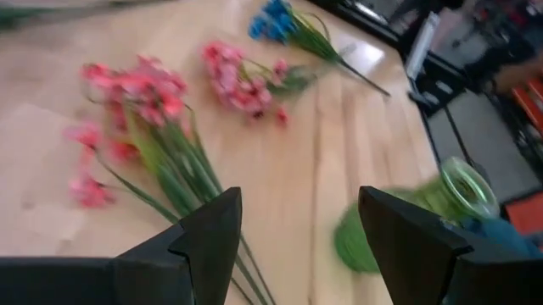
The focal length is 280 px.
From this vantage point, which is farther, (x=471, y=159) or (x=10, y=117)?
(x=471, y=159)

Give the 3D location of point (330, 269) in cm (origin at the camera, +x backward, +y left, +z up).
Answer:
(-26.4, -5.5, -11.1)

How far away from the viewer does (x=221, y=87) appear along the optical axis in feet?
0.999

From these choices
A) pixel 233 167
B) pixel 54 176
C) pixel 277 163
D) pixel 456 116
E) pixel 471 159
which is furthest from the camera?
pixel 456 116

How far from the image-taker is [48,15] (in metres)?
0.293

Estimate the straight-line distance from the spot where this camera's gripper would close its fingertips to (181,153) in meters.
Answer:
0.158

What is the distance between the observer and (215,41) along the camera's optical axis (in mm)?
392

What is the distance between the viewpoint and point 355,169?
1.195 ft

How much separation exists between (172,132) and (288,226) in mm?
140

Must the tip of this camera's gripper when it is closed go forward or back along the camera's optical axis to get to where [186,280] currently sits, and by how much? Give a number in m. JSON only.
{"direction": "back", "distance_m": 0.051}

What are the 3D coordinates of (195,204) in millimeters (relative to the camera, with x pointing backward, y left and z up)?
(-229, 65, -41)

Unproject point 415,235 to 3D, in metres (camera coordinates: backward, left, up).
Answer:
(-0.070, -0.036, -0.021)

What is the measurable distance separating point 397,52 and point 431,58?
0.106 m

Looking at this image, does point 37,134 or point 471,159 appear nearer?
point 37,134

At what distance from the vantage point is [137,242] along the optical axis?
20.8cm

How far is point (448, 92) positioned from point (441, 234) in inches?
33.10

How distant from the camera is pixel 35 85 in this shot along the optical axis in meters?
0.243

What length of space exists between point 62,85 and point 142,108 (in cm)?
9.6

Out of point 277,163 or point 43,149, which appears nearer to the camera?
point 43,149

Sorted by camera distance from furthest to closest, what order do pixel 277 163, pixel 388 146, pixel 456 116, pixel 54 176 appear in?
pixel 456 116, pixel 388 146, pixel 277 163, pixel 54 176

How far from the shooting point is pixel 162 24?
364 mm

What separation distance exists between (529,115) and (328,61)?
148.25 inches

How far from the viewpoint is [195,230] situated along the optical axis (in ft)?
0.226

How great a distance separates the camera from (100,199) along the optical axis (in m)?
0.208

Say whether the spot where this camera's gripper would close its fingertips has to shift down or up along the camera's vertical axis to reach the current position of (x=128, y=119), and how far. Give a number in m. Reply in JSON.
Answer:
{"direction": "up", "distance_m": 0.049}

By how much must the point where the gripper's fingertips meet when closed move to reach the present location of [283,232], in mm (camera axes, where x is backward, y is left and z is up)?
(-157, 0, -56)

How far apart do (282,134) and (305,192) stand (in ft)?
0.266
